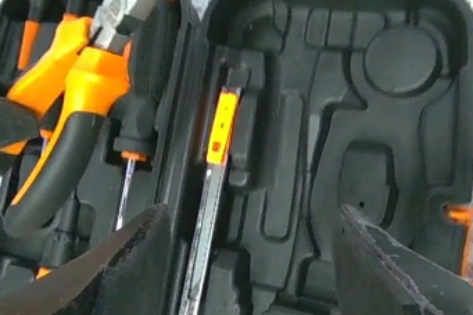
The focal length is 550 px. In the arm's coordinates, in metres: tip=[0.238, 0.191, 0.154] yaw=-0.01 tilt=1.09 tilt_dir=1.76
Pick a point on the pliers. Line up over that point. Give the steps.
Pliers: at (82, 67)
Spot straight below the gripper: (350, 231)
Error right in the image: about -0.075 m
Error up in the image: about 0.058 m
Image right, in the arm's axes = (cos(yaw), sin(yaw)) = (cos(-0.01), sin(-0.01)) = (1.000, -0.010)
Image up, in the arm's axes = (-sin(yaw), cos(yaw)) = (0.010, 1.000)
Move = error right * image right + error up * image up = -0.075 * (1.000, -0.010) + 0.058 * (0.010, 1.000) = (-0.074, 0.059) m
Goal = tip + move = (0.238, 0.191) + (-0.074, 0.059) = (0.164, 0.250) m
Length of the move = sqrt((-0.074)^2 + 0.059^2) = 0.095 m
Lined up already (within 0.02 m)? 0.095 >= 0.02, so no
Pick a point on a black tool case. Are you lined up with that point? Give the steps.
Black tool case: at (355, 67)
Spot straight below the gripper: (350, 231)
Error right in the image: about 0.008 m
Error up in the image: about 0.085 m
Image right, in the arm's axes = (cos(yaw), sin(yaw)) = (cos(-0.01), sin(-0.01)) = (1.000, -0.010)
Image up, in the arm's axes = (-sin(yaw), cos(yaw)) = (0.010, 1.000)
Move = error right * image right + error up * image up = 0.008 * (1.000, -0.010) + 0.085 * (0.010, 1.000) = (0.009, 0.085) m
Goal = tip + move = (0.238, 0.191) + (0.009, 0.085) = (0.247, 0.276) m
Length of the move = sqrt(0.009^2 + 0.085^2) = 0.085 m
Lined up (within 0.02 m)? 0.085 >= 0.02, so no
